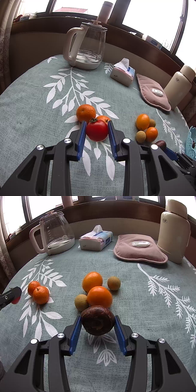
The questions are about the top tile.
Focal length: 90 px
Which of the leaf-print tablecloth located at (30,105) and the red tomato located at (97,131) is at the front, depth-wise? The red tomato.
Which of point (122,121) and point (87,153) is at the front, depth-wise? Point (87,153).
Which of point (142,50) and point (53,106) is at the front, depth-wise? Point (53,106).
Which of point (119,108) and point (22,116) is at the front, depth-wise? Point (22,116).
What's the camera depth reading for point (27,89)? Maybe 184 millimeters.
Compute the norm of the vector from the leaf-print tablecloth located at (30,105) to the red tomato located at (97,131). About 157 millimeters.
